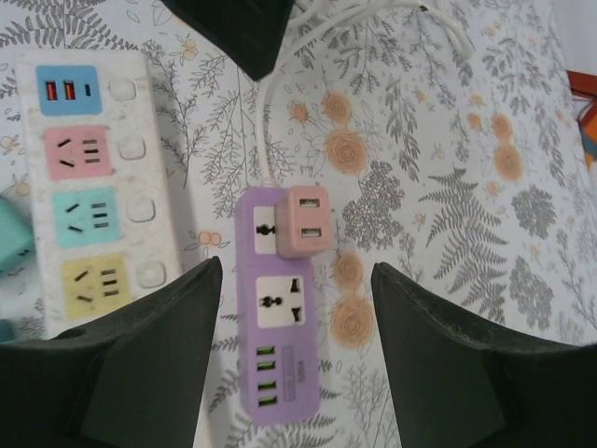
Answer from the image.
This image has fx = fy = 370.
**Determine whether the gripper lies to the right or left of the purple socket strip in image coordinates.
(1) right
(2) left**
1

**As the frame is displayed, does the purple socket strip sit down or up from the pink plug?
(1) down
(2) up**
1

